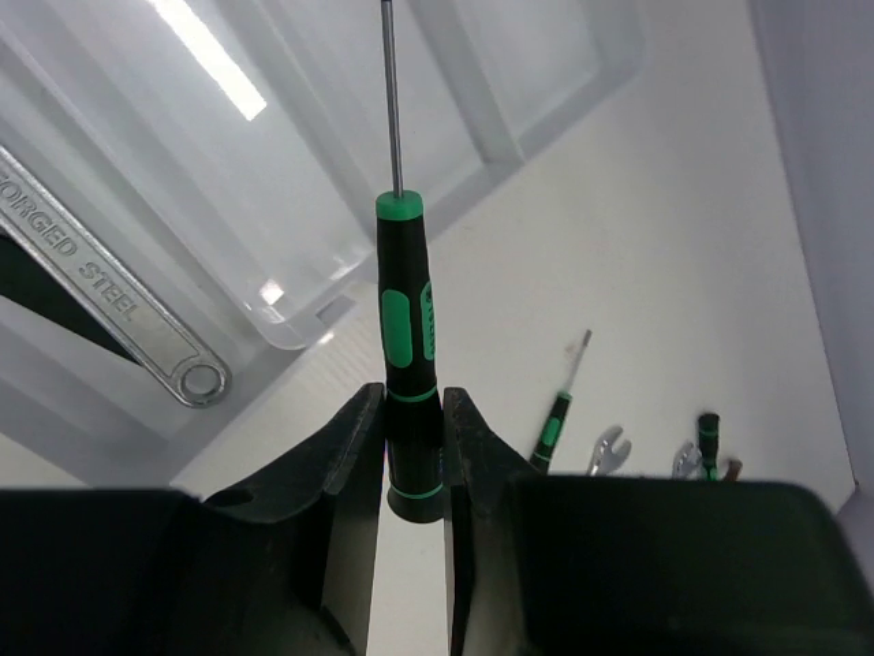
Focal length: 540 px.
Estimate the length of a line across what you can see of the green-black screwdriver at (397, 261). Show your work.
Physical size ≈ 1.1 cm
Edges: (379, 262), (428, 260)
Size in the image = sqrt((428 - 379)^2 + (262 - 260)^2) = 49 px
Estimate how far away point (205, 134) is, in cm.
23.0
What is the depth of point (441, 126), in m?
0.284
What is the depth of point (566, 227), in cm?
35.0
